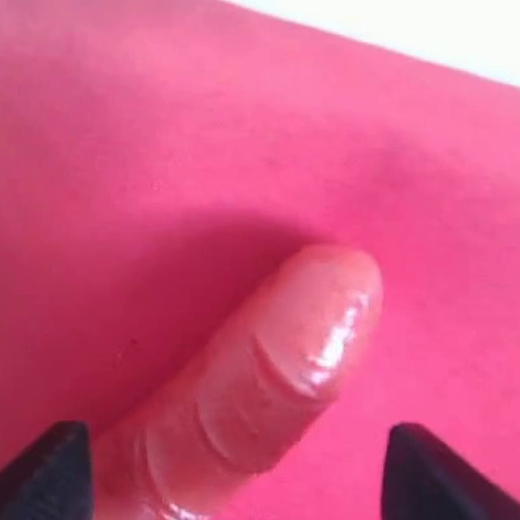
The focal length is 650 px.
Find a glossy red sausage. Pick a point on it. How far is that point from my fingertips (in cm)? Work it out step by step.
Where the fingertips would meet: pixel (243, 470), depth: about 12.0 cm
Glossy red sausage: pixel (264, 381), depth: about 11.8 cm
Forward = object depth - fingertip depth = 11.8 - 12.0 = -0.2 cm
Right of the fingertips: about 0.4 cm
Down from the fingertips: about -1.7 cm
Straight-line distance = sqrt(forward^2 + right^2 + down^2) = sqrt((-0.2)^2 + 0.4^2 + (-1.7)^2) = 1.8 cm
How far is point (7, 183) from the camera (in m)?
0.129
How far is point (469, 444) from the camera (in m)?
0.145
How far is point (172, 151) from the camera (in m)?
0.127
